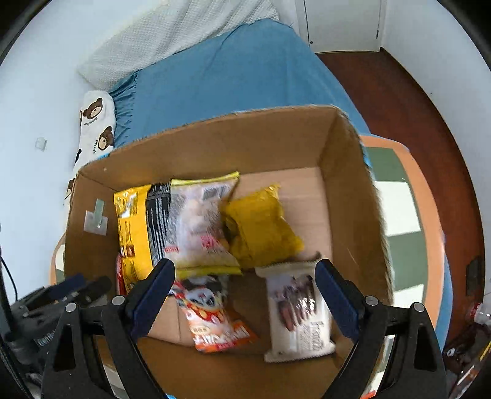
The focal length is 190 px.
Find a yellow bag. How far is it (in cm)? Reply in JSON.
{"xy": [263, 238], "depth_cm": 18.0}
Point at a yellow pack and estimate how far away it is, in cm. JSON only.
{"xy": [128, 201], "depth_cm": 22.4}
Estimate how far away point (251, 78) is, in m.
0.69
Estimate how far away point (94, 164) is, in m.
0.18
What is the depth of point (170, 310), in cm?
21.7
